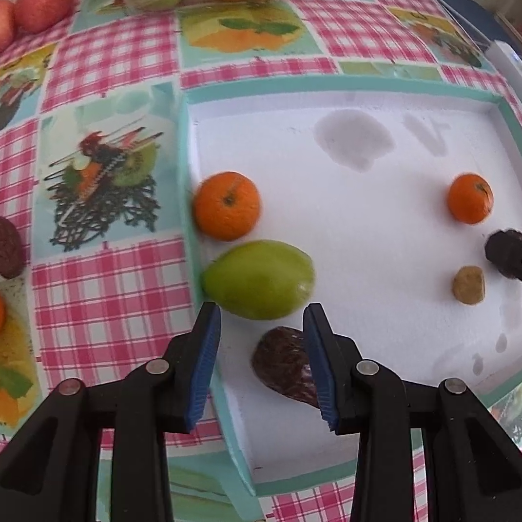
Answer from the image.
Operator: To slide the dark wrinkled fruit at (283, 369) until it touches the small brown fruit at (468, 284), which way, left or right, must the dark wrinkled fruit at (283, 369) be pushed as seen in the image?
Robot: right
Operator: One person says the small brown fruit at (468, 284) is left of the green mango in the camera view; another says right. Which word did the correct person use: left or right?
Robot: right
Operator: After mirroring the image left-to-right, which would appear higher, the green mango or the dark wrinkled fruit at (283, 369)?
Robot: the green mango
